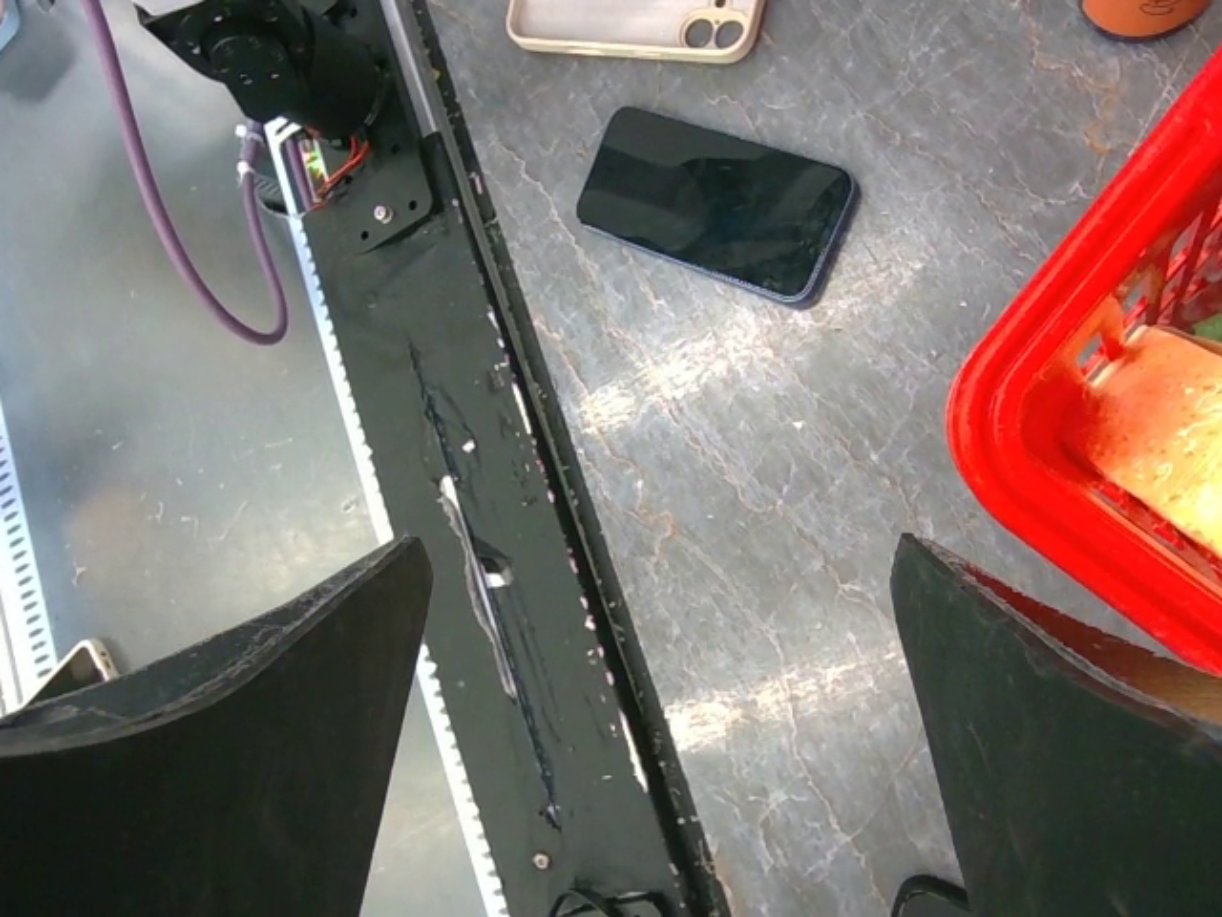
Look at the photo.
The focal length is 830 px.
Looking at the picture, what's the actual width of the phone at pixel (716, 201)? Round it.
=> ~0.07 metres
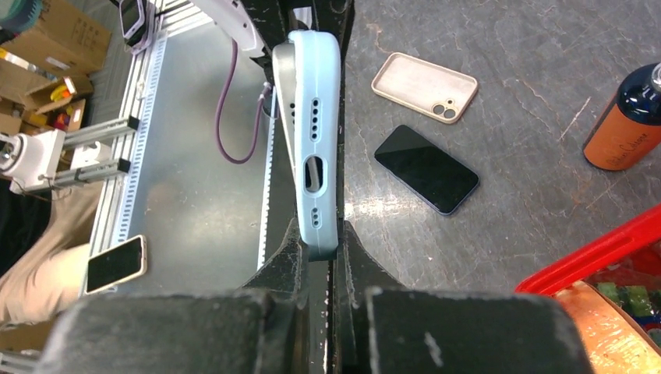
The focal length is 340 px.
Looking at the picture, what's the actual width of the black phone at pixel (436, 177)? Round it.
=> ~0.07 metres
